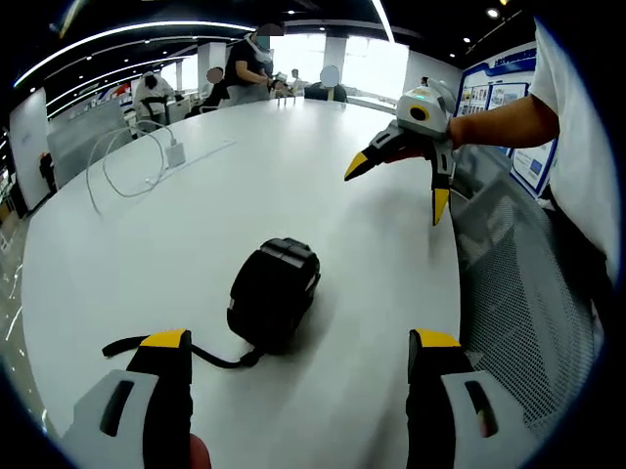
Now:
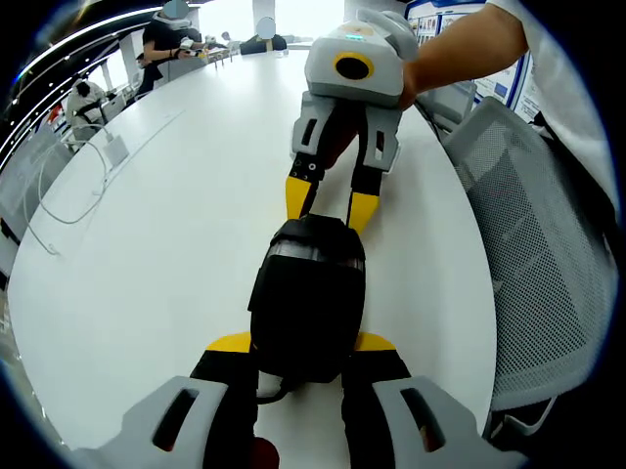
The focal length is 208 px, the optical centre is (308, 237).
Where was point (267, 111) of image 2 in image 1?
[309, 160]
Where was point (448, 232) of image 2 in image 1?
[428, 288]
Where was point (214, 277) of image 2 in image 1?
[228, 271]
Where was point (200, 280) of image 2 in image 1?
[216, 269]
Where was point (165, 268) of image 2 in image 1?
[194, 253]
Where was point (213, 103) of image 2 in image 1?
[268, 139]
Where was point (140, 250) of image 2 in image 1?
[178, 235]
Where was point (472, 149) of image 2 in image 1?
[479, 220]
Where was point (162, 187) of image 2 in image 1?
[209, 197]
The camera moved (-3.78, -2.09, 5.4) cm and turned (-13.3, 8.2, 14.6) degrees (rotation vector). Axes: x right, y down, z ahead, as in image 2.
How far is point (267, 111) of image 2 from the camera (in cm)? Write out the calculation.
Same point in image 1: (309, 160)
Lens distortion: too large to triangulate
Depth ≈ 34.3 cm
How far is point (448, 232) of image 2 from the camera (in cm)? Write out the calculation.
Same point in image 1: (428, 288)
Lens distortion: too large to triangulate
Depth ≈ 20.0 cm
